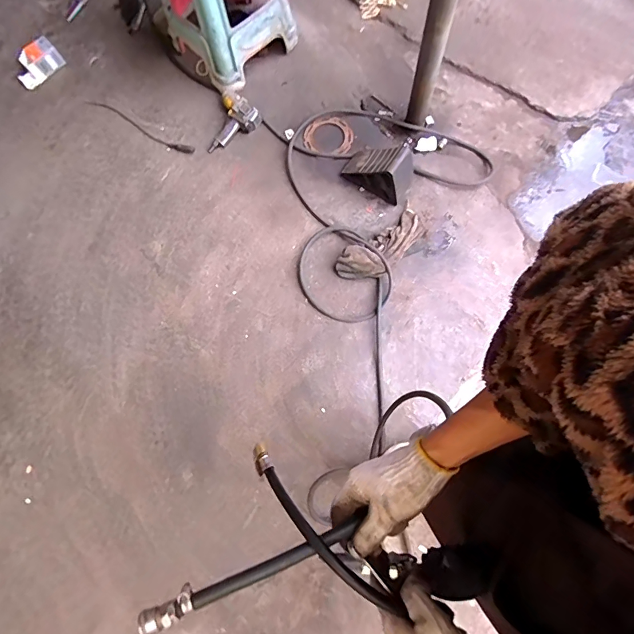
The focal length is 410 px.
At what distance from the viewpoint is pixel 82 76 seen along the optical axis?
5.413 ft

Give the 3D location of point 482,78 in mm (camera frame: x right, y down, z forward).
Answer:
(684, -984, 1680)

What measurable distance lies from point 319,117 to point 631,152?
1.219m

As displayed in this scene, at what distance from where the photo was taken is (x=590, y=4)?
1.708m

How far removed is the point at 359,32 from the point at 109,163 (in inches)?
47.41

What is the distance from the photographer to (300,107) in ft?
5.345

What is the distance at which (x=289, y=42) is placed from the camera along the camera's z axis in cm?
161.7

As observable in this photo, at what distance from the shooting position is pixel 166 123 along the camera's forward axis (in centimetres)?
163.6

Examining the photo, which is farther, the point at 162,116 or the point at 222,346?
the point at 162,116

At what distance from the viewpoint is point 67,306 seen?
4.902ft

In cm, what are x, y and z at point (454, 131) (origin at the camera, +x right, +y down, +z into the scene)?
(55.6, -75.3, 165.1)

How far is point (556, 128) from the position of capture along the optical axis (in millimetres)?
1615

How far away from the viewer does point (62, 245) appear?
1538 millimetres

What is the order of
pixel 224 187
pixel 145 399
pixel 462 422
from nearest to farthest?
pixel 462 422, pixel 145 399, pixel 224 187

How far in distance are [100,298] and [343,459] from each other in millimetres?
1046

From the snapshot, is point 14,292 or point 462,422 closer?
point 462,422

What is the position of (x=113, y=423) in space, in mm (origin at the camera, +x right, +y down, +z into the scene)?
(-693, 361, 1383)

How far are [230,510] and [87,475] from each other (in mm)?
484

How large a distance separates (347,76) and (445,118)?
44.3 centimetres

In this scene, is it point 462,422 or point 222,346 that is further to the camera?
point 222,346

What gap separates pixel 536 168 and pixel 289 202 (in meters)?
0.975

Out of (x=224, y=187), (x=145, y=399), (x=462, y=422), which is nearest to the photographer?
(x=462, y=422)

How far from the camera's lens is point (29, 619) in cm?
127.4
